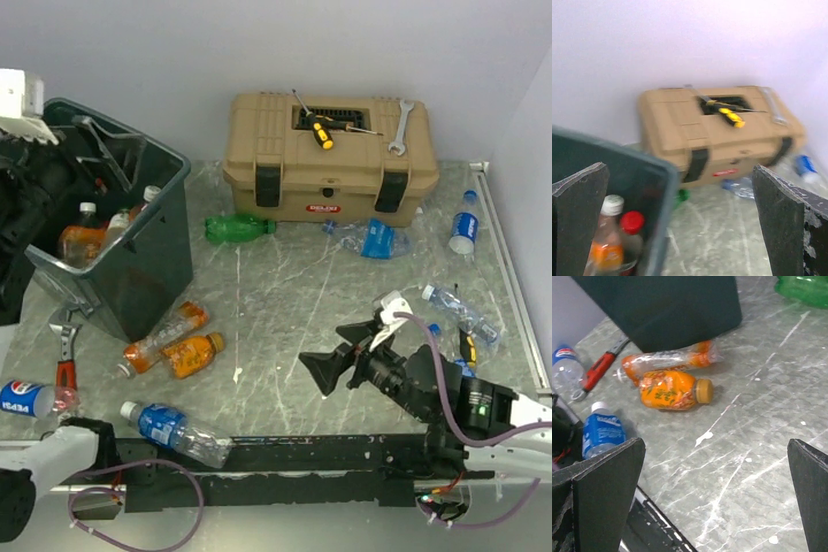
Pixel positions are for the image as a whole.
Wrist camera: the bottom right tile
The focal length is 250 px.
**From the wrist camera view, is the fuller orange bottle at <670, 389> on the gripper's left side?**
yes

**Sideways distance, fingertips to the crushed orange-capped bottle at <667, 359>? A rough figure will do.**
left by 95 millimetres

**What is the depth value of the fuller orange bottle at <670, 389>? A rough figure will do.**
403 millimetres

**Report the distance the crushed orange-capped bottle at <667, 359> lies ahead of the fingertips along the gripper's heading. A rough figure will do.**
262 millimetres

